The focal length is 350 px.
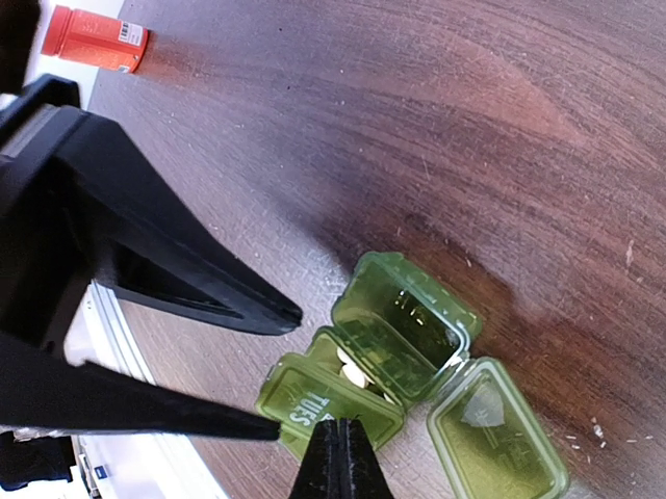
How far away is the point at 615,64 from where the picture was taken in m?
0.071

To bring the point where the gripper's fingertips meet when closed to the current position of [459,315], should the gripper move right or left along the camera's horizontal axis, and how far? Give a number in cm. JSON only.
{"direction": "right", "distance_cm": 3.2}

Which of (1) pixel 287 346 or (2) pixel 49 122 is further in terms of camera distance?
(1) pixel 287 346

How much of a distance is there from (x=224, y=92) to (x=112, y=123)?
125 millimetres

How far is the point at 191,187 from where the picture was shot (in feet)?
0.667

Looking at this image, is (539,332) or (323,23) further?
(323,23)

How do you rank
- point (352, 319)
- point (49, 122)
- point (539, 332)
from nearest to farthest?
point (49, 122) → point (539, 332) → point (352, 319)

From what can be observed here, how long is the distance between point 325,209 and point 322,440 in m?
0.086

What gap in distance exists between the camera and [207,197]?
7.52 inches

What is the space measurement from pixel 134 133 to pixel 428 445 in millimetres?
327

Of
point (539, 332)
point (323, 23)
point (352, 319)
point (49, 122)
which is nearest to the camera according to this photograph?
point (49, 122)

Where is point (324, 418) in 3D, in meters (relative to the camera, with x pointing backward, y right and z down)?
(-0.094, -0.004, 0.050)

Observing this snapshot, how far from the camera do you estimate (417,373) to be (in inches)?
3.95

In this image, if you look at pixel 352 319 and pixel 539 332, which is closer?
pixel 539 332

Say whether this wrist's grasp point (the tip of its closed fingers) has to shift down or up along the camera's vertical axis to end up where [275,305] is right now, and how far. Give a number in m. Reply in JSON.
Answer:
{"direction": "up", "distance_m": 0.039}

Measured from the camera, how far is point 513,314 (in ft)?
0.308

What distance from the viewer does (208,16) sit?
20.5cm

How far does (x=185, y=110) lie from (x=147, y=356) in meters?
0.198

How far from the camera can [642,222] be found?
0.231 ft

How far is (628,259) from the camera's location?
73 millimetres

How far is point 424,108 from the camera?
0.111m

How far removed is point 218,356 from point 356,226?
117 millimetres

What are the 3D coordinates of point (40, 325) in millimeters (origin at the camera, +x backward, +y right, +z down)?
(-79, -91, 24)

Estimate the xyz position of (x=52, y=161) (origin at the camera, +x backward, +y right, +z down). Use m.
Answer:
(-0.062, -0.066, -0.020)

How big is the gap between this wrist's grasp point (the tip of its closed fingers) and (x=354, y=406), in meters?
0.009

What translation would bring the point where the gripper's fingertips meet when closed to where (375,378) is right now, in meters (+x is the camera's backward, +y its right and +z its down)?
(-0.006, 0.009, -0.016)

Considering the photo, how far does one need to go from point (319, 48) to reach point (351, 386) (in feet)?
0.445
